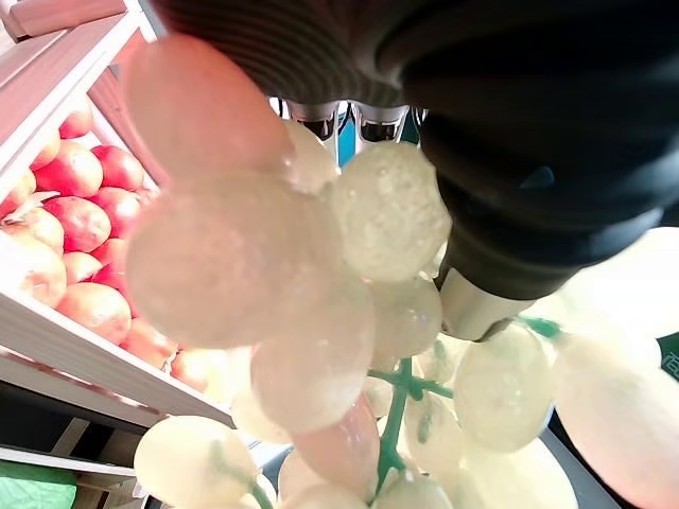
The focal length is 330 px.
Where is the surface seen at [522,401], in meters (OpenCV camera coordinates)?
(0.045, 0.032, 0.084)

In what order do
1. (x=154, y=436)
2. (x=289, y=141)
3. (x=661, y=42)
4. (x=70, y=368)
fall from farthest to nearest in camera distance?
(x=70, y=368) > (x=154, y=436) > (x=289, y=141) > (x=661, y=42)

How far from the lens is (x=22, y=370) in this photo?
0.283 metres

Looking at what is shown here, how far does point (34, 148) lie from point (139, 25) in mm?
252

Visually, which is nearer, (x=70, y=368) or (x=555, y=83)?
(x=555, y=83)

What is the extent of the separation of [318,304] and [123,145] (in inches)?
22.69

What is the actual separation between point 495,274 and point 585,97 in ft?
0.105

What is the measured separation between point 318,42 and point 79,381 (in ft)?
1.271

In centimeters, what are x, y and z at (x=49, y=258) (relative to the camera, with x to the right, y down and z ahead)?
(-22.9, -1.3, 25.8)

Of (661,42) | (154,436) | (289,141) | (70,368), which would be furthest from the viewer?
(70,368)

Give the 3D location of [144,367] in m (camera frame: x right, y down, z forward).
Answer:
(-0.183, 0.085, 0.306)

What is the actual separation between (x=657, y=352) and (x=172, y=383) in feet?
1.254

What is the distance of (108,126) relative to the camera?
0.472m

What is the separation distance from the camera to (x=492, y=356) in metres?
0.085

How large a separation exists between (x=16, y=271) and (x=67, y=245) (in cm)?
17.2

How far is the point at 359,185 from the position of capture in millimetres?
69

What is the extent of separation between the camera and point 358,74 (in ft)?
0.214

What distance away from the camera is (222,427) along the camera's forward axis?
0.313 ft

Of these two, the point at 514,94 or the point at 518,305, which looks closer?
the point at 514,94

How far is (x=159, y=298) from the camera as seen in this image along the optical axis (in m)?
0.052

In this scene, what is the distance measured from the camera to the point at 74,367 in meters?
0.285

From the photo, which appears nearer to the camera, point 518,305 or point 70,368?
point 518,305

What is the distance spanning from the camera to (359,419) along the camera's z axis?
0.079 m
